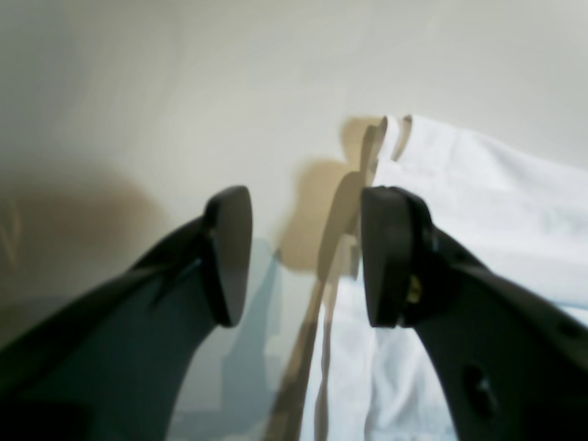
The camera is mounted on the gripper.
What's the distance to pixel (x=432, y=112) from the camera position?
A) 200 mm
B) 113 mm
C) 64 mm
A
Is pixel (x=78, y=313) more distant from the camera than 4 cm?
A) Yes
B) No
A
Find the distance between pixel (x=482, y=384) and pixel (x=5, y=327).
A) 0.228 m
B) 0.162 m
A
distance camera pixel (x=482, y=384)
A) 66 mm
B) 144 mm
A
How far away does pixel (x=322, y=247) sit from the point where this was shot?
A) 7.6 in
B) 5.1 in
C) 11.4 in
A
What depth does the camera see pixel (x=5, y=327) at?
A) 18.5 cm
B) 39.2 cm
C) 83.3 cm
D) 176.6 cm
A
